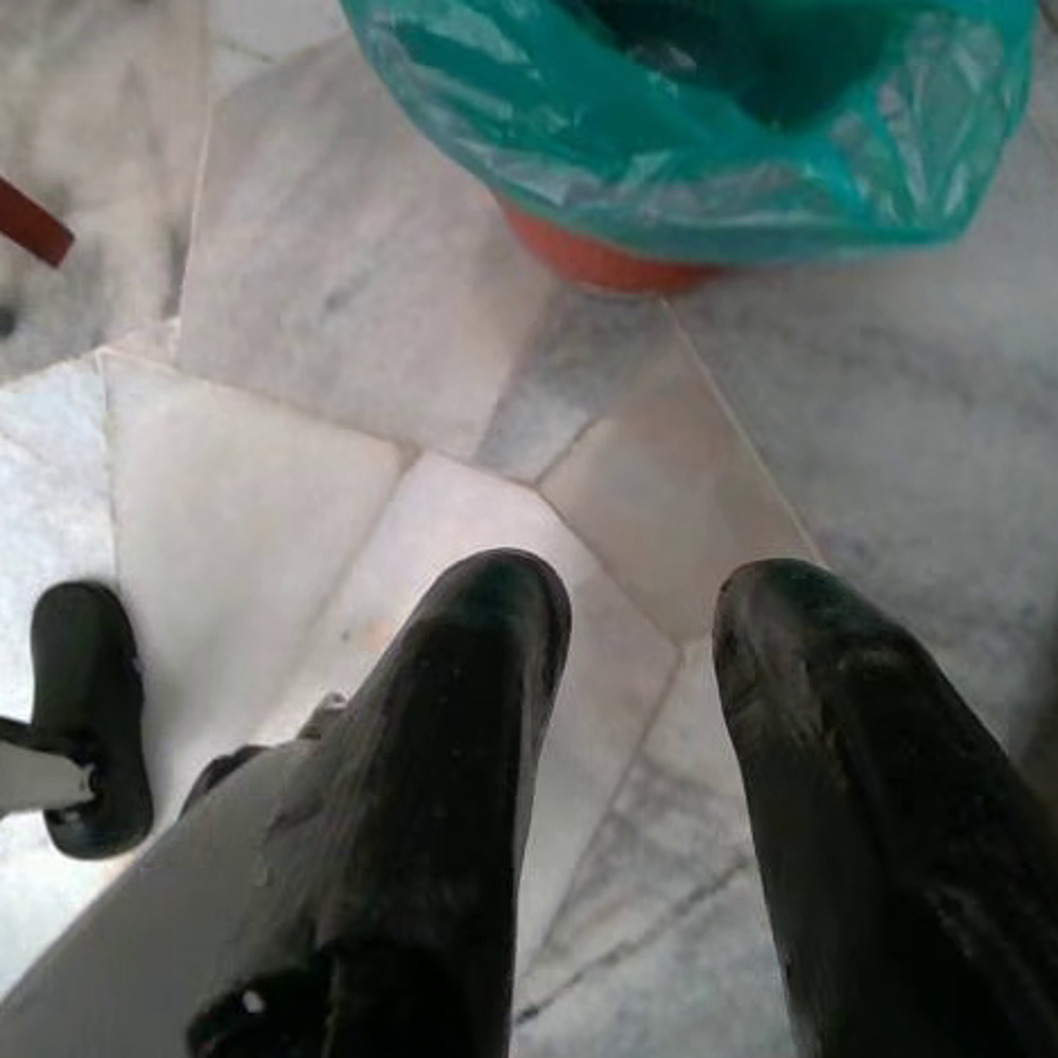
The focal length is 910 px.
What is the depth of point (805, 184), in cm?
33.7
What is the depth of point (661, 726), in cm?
63.0
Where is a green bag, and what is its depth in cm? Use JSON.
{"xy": [677, 129], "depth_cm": 34.6}
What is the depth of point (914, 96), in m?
0.328
